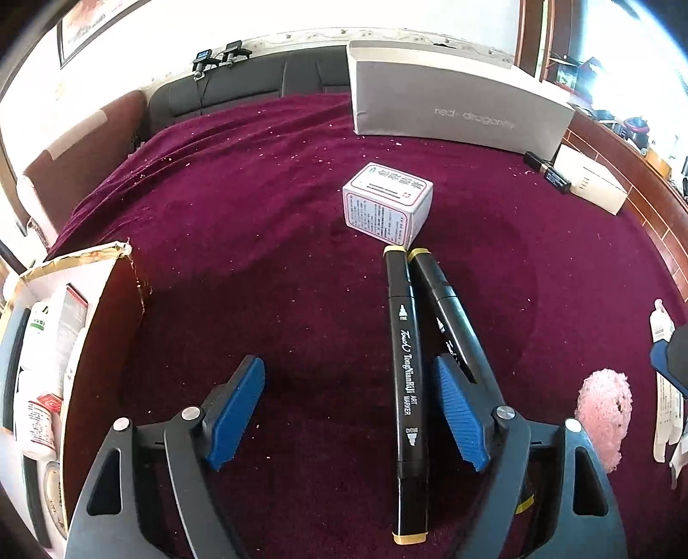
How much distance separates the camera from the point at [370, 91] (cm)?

21.8 centimeters

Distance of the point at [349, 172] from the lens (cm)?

22.0 centimeters

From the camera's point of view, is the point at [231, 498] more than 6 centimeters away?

yes

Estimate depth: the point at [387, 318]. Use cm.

13.4 centimeters

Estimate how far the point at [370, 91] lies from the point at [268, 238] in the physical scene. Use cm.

19.6 centimeters

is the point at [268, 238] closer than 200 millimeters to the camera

yes

